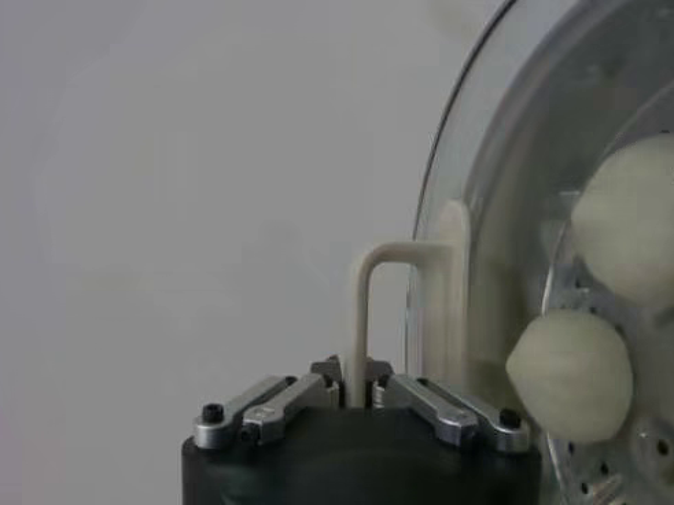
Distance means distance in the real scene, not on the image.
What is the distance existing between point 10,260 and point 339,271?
0.355 metres

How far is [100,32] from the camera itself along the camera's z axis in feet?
1.677

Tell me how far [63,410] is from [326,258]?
0.317m

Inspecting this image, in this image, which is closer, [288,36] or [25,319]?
[25,319]

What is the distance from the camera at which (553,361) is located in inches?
9.03

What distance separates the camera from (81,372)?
0.469 m

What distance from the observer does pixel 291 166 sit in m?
0.514

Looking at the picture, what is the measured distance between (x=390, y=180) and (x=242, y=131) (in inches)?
7.02

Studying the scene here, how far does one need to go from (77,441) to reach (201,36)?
46.4 centimetres

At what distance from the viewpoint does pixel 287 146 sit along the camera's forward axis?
517 mm

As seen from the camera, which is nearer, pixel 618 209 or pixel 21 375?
pixel 618 209

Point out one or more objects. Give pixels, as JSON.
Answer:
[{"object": "handle", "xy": [360, 309]}]

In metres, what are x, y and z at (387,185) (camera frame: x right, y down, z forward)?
(0.058, -0.076, 0.520)

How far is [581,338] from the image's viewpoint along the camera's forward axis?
0.229m

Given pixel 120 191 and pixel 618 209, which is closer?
pixel 618 209

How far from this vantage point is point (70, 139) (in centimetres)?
49.7

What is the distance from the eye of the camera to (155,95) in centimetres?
50.8

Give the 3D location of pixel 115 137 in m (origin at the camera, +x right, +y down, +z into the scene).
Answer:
(-0.247, -0.128, 0.499)
